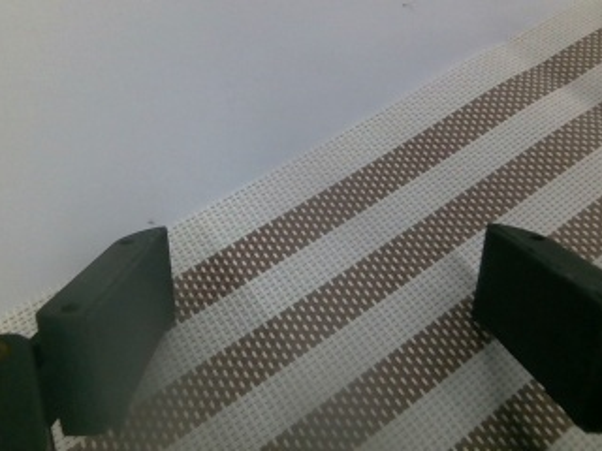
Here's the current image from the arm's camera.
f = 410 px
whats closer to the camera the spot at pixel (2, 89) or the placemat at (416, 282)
the placemat at (416, 282)
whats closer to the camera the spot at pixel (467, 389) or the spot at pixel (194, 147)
the spot at pixel (467, 389)
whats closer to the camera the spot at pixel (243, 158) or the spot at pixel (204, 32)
the spot at pixel (243, 158)
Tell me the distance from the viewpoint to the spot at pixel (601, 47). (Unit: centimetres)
14.7 centimeters
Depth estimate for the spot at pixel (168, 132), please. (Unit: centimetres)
12.8 centimeters
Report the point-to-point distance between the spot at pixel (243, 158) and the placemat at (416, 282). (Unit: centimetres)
6.2 centimeters
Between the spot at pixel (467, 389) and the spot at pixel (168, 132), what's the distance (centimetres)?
11.1 centimeters
